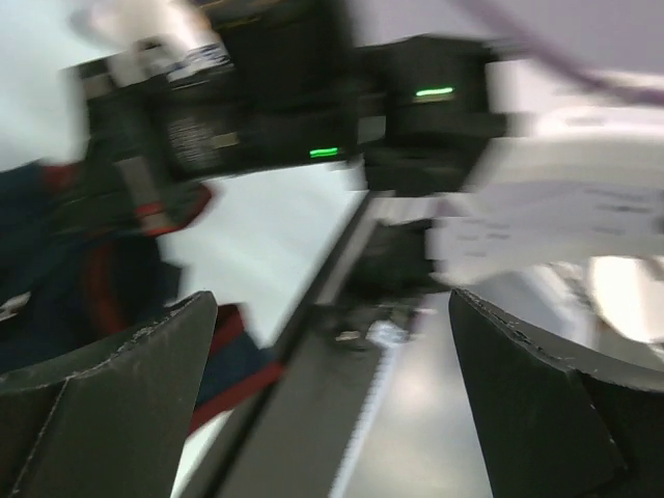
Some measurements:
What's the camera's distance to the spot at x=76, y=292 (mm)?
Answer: 344 mm
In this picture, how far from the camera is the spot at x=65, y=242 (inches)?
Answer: 13 in
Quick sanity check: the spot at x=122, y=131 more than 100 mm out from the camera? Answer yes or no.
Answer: Yes
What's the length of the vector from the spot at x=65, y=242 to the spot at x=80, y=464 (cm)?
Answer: 32 cm
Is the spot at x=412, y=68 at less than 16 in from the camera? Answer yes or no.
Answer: Yes
